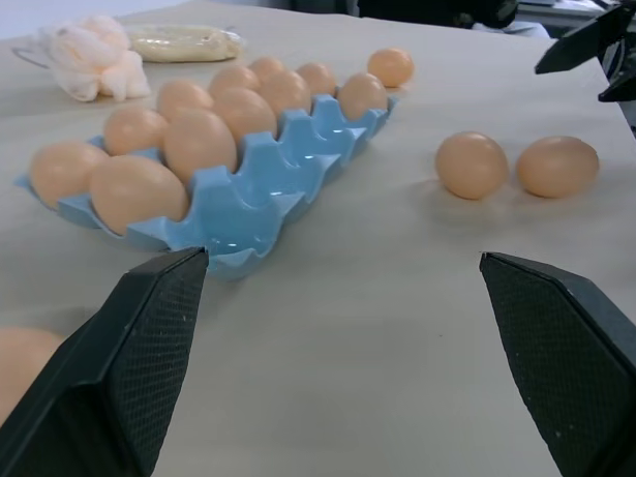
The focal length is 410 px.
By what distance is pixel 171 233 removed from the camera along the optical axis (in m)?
0.173

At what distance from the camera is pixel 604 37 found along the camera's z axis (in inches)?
10.94

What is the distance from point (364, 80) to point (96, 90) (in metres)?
0.259

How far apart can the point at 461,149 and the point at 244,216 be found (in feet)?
0.447

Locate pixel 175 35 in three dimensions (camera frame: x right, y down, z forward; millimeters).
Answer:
(-182, -259, 512)

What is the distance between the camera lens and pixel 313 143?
263 mm

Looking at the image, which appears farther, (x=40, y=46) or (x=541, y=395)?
(x=40, y=46)

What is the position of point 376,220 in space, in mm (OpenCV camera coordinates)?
(34, -10, 238)

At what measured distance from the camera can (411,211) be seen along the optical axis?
0.247 m

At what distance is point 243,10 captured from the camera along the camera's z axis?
2.756ft

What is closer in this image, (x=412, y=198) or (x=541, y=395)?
(x=541, y=395)

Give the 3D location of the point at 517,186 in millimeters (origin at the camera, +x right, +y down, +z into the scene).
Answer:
(135, -35, 274)

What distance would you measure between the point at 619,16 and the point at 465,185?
0.164m

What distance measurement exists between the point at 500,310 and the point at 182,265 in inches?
2.87

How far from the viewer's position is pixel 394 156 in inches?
12.11

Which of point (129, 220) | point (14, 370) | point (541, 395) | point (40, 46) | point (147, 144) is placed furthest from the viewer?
point (40, 46)

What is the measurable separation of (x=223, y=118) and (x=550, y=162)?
19.7 cm

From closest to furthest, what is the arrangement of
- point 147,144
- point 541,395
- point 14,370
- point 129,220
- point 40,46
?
point 541,395 → point 14,370 → point 129,220 → point 147,144 → point 40,46

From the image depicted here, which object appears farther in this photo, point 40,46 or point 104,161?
point 40,46

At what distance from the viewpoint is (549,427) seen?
0.241 ft

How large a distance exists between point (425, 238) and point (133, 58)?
0.345 meters

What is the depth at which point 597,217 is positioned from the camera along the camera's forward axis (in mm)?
251

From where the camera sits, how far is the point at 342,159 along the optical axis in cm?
24.8
